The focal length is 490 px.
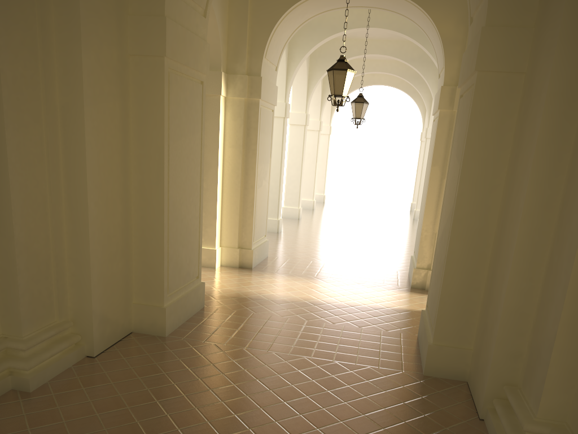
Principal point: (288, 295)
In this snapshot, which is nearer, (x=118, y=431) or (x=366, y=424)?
(x=118, y=431)

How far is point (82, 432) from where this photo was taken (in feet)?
14.9

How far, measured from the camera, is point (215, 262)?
426 inches

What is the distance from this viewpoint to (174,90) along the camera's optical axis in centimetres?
630

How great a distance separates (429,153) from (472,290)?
5.68 meters

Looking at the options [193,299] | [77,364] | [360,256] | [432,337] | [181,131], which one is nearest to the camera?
[77,364]

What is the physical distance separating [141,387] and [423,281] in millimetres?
6830

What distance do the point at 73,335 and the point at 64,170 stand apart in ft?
6.30

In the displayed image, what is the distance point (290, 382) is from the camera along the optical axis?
19.1 feet

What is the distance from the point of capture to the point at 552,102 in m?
4.39

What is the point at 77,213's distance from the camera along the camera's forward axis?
18.4 ft

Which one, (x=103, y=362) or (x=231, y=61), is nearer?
(x=103, y=362)

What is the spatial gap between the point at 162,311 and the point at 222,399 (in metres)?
2.01

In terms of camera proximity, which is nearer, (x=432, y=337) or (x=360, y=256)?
(x=432, y=337)

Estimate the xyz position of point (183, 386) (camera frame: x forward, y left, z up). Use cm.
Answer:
(552, 117, -101)

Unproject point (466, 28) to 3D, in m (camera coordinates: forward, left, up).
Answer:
(9.12, -3.28, 4.93)

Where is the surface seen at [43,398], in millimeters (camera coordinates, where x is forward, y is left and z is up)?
(5048, 2510, -1048)

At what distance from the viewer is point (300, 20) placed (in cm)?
1055

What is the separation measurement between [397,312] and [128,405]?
205 inches

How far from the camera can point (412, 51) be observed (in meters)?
17.5

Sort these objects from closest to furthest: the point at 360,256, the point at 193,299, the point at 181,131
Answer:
the point at 181,131 → the point at 193,299 → the point at 360,256

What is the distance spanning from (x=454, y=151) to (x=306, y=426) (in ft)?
13.4

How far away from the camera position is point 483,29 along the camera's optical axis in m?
5.17
